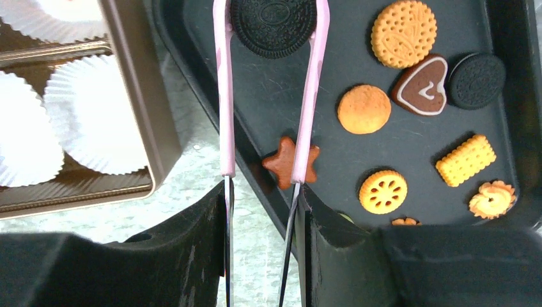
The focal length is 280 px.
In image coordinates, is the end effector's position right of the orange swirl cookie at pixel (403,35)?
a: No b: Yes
a: No
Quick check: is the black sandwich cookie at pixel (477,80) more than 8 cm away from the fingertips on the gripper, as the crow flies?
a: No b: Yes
b: Yes
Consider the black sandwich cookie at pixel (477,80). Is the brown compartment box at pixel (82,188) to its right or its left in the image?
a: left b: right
a: left
